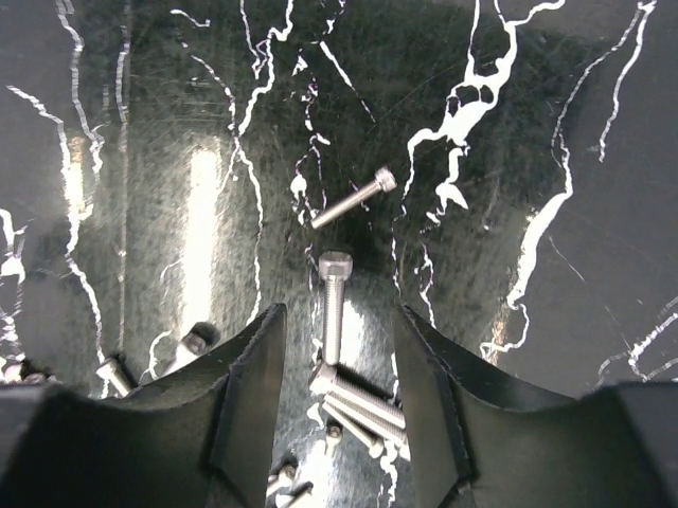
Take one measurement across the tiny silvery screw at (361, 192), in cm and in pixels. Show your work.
True size ≈ 3.1 cm
Opposite edges: (319, 214), (392, 176)
Size in pixels = √((392 - 319)² + (214 - 176)²) = 82 px
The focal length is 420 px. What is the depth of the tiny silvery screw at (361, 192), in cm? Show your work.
Depth = focal length × true size / size in pixels = 420 × 3.1 / 82 = 15.9 cm
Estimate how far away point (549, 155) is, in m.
0.15
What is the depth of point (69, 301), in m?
0.18
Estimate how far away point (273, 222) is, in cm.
16.3
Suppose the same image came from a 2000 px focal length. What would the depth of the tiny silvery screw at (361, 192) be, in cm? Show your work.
Depth = focal length × true size / size in pixels = 2000 × 3.1 / 82 = 75.6 cm
